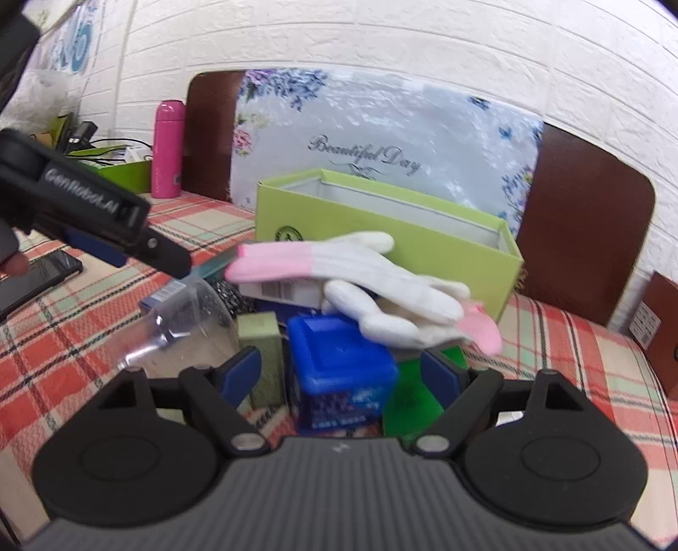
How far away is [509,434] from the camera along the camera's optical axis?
5.4cm

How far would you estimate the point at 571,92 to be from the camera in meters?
0.291

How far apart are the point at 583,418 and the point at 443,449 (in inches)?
1.45

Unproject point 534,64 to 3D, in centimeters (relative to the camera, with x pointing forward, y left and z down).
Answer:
(29.9, -26.8, -29.2)

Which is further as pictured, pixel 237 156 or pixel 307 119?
pixel 237 156

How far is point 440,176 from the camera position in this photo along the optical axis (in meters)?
0.395

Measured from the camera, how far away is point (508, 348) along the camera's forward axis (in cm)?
27.9

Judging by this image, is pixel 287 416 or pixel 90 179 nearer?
pixel 90 179

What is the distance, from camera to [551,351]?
0.278 meters

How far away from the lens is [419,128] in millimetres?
383

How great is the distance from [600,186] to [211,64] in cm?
70.4

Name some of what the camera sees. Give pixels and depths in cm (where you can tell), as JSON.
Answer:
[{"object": "pink-and-white glove", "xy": [373, 288], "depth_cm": 19.2}, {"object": "blue square tub", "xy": [339, 368], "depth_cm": 15.6}, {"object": "olive carton", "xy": [265, 352]}, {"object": "green box", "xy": [406, 394], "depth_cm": 18.2}, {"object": "open lime-green box", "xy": [381, 221], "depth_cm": 28.1}]

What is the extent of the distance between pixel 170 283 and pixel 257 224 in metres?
0.138

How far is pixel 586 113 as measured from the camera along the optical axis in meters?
0.292

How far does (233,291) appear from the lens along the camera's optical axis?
23.0 cm

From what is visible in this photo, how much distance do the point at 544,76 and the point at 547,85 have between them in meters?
0.014

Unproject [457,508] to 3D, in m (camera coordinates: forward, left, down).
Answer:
(0.038, -0.019, 0.037)

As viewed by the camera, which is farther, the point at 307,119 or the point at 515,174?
the point at 307,119
